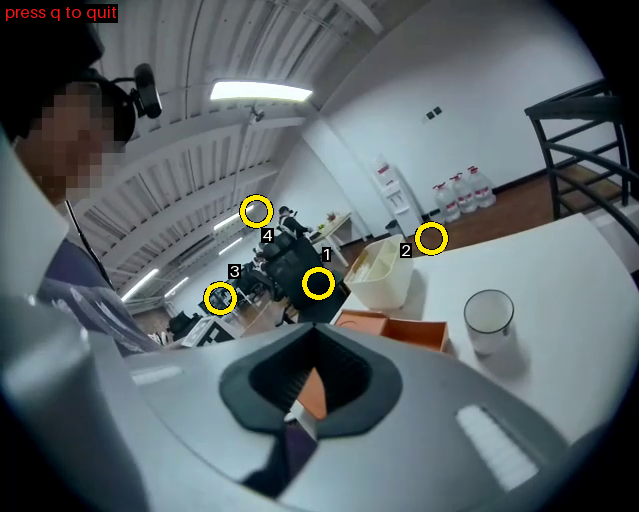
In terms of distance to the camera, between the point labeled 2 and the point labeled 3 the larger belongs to the point labeled 3.
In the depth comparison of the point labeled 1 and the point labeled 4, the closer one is the point labeled 1.
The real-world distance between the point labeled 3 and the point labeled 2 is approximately 5.7 meters.
